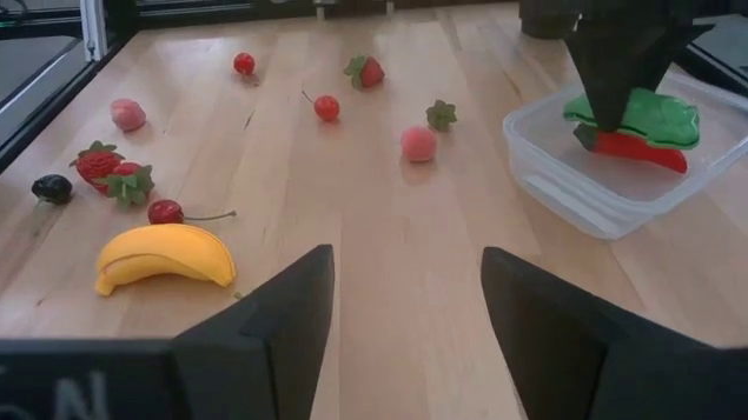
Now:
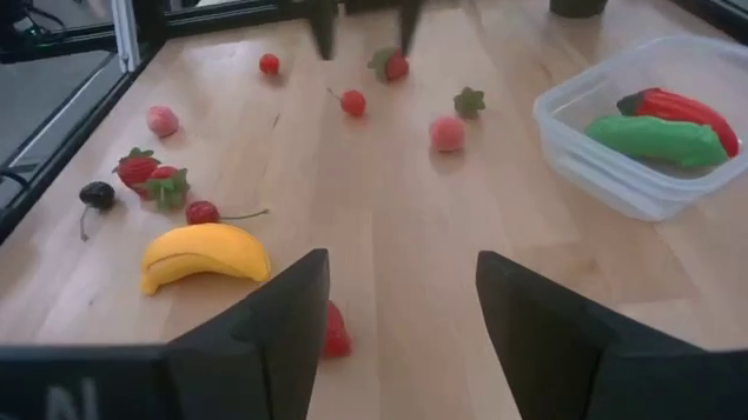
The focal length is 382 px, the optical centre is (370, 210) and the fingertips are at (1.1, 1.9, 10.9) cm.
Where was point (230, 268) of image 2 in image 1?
[193, 271]
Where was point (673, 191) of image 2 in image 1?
[627, 212]
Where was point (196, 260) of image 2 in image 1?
[156, 261]
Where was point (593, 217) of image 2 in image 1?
[554, 232]
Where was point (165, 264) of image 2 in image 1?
[123, 264]
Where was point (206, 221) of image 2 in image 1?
[170, 222]
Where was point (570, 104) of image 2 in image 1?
[538, 125]
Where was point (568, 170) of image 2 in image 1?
[533, 186]
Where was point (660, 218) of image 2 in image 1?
[614, 236]
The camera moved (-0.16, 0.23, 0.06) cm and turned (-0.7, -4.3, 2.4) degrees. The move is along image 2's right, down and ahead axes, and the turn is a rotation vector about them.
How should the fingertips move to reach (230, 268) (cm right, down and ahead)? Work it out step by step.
In image 1: (193, 271)
Lens distortion: small
Corrected for the turn = (193, 271) rotated by (0.7, 4.3, -2.4) degrees = (229, 271)
Parallax in y = 271 - 268 = 3 px, too small to triangulate
Depth by eye ≈ 25.4 cm
Right of the camera = (x - centre x) · depth / focal length = (230 - 370) · 25.4 / 382 = -9.3 cm
Down from the camera = (y - centre y) · depth / focal length = (268 - 210) · 25.4 / 382 = 3.9 cm
Offset = (right, down, depth) - fingertips = (-9.3, 3.9, 25.4) - (1.1, 1.9, 10.9) = (-10.4, 2.0, 14.5) cm
Would the fingertips close on that exact spot? no
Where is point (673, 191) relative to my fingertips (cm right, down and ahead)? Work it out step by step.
In image 1: (627, 212)
Lens distortion: small
Corrected for the turn = (627, 212) rotated by (0.7, 4.3, -2.4) degrees = (671, 195)
Parallax in y = 195 - 191 = 4 px, too small to triangulate
Depth by eye ≈ 21.0 cm
Right of the camera ≈ 16.9 cm
Down from the camera ≈ -1.1 cm
Offset = (right, down, depth) - fingertips = (16.9, -1.1, 21.0) - (1.1, 1.9, 10.9) = (15.8, -3.0, 10.1) cm
Would the fingertips close on that exact spot? no
